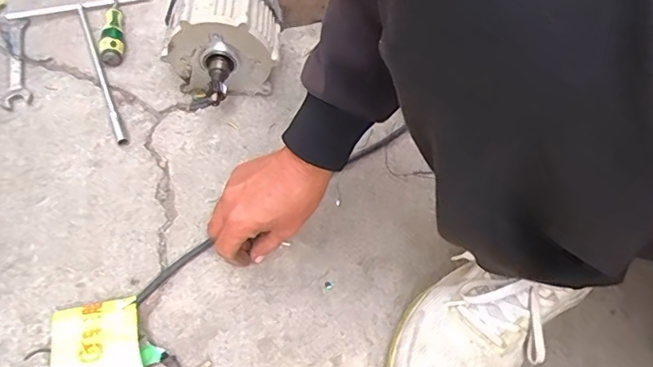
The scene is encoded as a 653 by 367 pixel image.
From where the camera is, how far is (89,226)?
0.542 meters

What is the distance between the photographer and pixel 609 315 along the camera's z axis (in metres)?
0.534

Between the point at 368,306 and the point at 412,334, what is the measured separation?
0.212 ft

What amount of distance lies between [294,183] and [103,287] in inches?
8.54

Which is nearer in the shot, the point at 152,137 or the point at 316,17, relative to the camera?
the point at 152,137

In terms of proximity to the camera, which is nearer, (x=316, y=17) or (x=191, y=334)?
(x=191, y=334)

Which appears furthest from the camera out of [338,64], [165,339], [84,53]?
[84,53]

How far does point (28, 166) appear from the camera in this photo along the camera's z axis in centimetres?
57.7

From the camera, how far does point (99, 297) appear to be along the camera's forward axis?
50.0 cm

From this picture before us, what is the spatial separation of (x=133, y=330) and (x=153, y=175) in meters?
0.195

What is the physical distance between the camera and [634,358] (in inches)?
20.27

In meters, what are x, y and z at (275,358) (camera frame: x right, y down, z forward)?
(-0.048, 0.164, 0.485)

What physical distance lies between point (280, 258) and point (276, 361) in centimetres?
10.7

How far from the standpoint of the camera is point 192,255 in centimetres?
53.2

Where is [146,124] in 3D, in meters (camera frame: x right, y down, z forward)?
(-0.222, -0.074, 0.641)

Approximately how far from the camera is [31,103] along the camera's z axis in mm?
632

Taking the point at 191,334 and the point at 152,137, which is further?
the point at 152,137

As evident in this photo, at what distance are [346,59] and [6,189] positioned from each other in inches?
15.62

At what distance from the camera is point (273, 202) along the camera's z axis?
46.7 centimetres

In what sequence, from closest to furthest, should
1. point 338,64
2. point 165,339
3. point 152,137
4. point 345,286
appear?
point 338,64, point 165,339, point 345,286, point 152,137

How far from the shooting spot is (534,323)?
44.1cm

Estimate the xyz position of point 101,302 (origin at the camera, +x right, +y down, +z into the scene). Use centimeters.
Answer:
(-21.2, 11.3, 49.0)

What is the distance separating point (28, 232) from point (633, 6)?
558 mm
